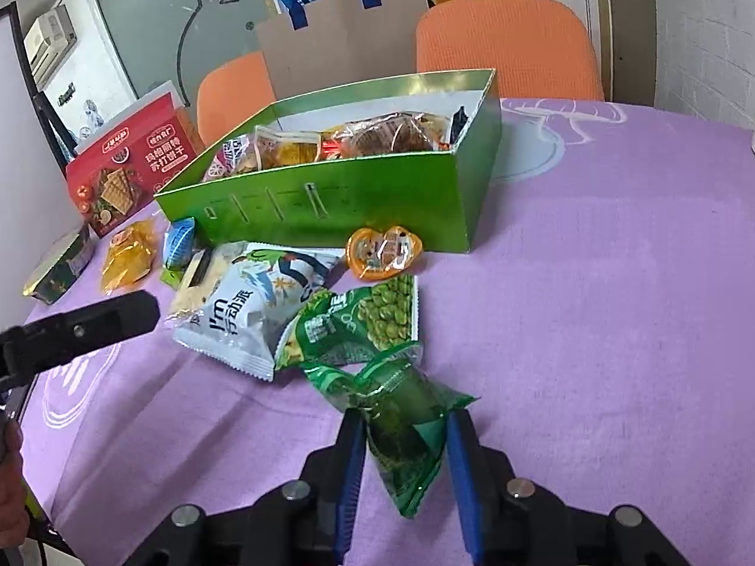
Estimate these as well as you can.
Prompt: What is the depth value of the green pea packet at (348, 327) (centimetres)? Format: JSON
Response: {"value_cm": 17.0}

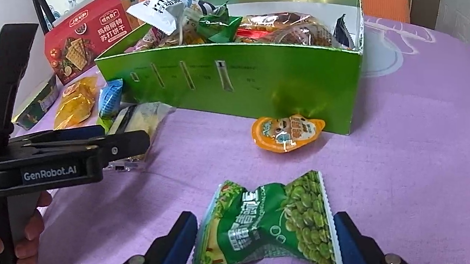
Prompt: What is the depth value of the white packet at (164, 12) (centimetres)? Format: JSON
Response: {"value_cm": 17.7}

